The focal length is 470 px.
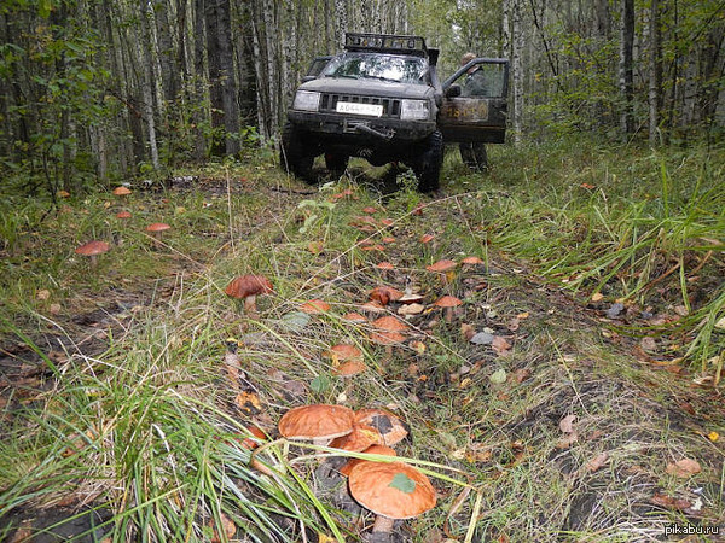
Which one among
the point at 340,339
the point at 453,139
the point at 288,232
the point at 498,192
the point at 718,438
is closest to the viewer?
the point at 718,438

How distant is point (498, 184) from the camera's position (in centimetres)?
665

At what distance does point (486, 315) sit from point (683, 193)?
2.50 metres

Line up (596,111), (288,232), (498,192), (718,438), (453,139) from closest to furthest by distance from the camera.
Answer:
(718,438) < (288,232) < (498,192) < (453,139) < (596,111)

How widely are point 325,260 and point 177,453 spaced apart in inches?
89.8

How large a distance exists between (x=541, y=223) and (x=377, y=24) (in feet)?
65.2

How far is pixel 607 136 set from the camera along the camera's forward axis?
8.84 metres

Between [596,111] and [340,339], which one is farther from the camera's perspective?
[596,111]

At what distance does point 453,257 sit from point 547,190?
2.40m

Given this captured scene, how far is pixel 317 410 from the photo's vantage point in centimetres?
179

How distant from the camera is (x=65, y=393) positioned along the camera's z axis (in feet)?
6.16

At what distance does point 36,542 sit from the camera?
128 centimetres

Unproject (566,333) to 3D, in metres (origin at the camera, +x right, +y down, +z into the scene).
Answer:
(1.12, 0.34, 2.57)

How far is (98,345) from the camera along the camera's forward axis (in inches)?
99.0

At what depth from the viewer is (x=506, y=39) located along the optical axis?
1369cm

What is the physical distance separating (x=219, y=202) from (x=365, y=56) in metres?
3.76

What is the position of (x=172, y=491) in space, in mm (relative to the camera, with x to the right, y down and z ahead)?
(-550, 637, 1345)

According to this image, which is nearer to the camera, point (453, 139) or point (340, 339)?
point (340, 339)

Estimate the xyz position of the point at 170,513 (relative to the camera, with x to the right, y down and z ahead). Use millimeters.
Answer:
(-564, 714, 1372)

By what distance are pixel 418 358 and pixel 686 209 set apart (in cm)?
233

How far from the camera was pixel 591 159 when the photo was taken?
6.52m

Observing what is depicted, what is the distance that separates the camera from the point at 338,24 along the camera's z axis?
13.4 meters

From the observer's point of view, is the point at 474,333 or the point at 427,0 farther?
the point at 427,0
